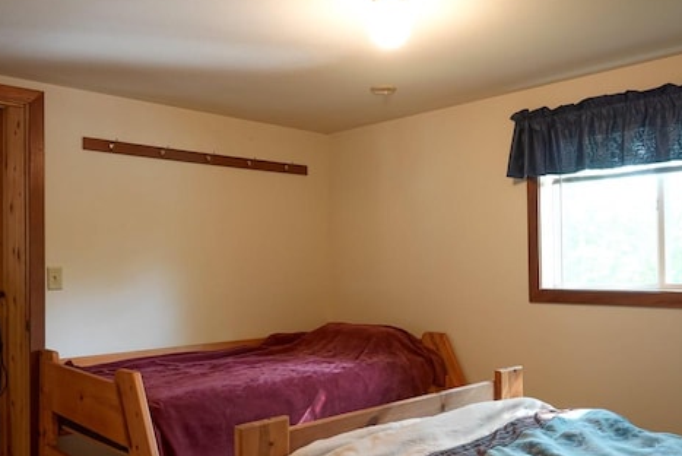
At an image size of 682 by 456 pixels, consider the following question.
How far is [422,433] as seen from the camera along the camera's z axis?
5.82 feet

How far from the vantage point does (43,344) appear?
3.09 m

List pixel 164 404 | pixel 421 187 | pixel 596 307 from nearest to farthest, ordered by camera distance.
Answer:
pixel 164 404
pixel 596 307
pixel 421 187

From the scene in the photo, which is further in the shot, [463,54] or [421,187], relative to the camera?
[421,187]

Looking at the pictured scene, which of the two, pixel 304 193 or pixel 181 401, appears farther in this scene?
pixel 304 193

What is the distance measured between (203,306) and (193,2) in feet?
6.65

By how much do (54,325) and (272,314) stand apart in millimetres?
1389

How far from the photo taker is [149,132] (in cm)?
354

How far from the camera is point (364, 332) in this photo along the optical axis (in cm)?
374

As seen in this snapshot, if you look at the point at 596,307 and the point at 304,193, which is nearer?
the point at 596,307

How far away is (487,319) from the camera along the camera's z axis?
11.2 ft

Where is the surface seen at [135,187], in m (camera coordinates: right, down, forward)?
(-1.18, -0.23, 3.46)

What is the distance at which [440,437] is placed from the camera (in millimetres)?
1770

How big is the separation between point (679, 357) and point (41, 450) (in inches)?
124

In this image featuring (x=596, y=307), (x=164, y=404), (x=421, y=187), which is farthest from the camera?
(x=421, y=187)

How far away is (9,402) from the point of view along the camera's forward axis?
3.48m

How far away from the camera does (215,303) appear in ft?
12.4

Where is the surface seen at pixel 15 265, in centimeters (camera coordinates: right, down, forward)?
(-175, 20, 324)

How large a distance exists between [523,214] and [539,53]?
2.95 feet

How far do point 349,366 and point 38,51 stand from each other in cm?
213

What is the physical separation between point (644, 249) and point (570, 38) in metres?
1.10

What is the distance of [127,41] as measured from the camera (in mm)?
2604

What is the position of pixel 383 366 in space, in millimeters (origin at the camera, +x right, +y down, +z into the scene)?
(239, 776, 3285)
